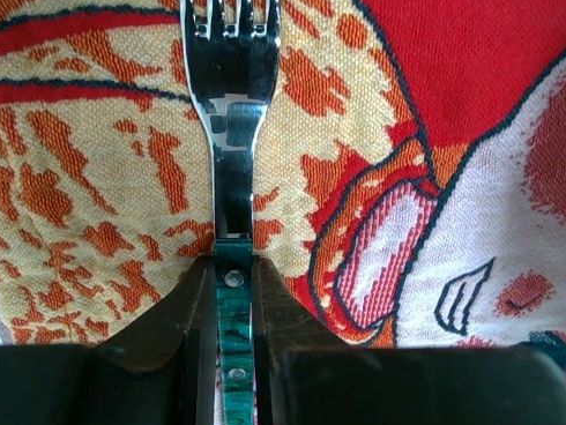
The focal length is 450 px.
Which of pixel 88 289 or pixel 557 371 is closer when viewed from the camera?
pixel 557 371

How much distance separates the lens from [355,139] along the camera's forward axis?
126 millimetres

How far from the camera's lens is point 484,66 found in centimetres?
11.8

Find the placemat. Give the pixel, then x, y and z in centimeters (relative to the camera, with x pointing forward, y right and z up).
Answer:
(438, 49), at (11.5, 3.9, 4.1)

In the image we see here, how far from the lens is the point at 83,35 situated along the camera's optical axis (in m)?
0.10

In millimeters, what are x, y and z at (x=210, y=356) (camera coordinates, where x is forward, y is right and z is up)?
(111, -18, -36)

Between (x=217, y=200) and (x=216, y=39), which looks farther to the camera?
(x=217, y=200)

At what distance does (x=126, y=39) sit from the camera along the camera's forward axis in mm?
105

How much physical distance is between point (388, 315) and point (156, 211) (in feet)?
0.29

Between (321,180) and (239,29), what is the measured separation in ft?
0.15

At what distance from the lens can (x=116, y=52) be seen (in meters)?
0.11

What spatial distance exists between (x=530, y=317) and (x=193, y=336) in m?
0.14

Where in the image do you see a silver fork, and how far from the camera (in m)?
(231, 84), 0.113 m

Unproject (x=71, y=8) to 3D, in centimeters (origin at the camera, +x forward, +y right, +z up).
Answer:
(9.8, -4.8, 4.6)

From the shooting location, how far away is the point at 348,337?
166mm

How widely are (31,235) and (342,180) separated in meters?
0.09

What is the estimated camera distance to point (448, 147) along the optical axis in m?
0.13

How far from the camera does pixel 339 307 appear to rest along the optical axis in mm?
158

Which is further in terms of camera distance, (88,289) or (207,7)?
(88,289)
